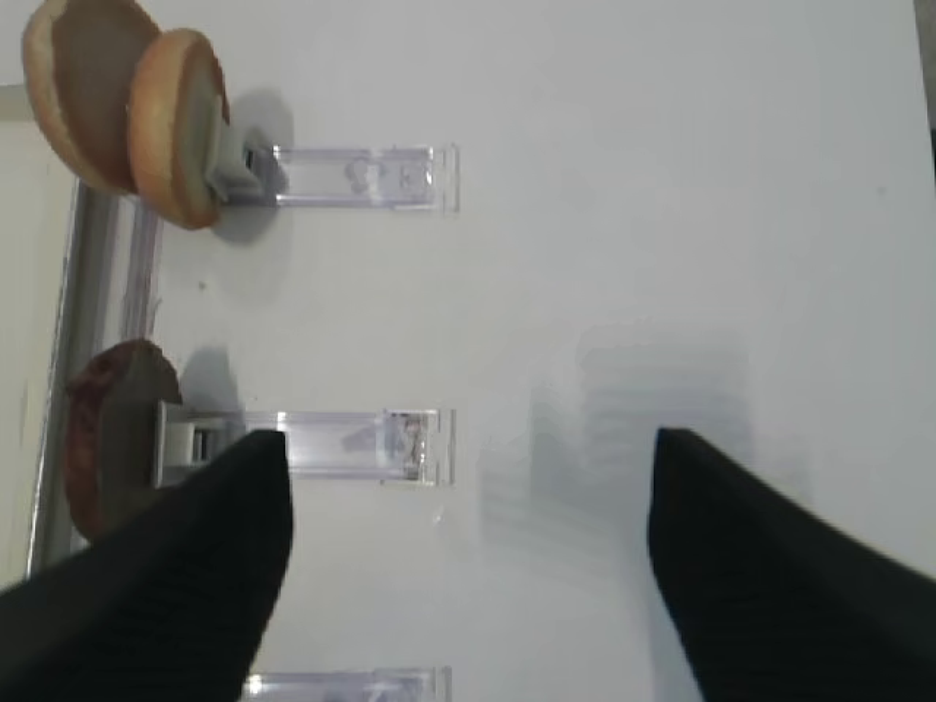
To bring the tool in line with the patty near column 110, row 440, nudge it left.
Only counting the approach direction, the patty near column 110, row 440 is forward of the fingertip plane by fifteen centimetres.
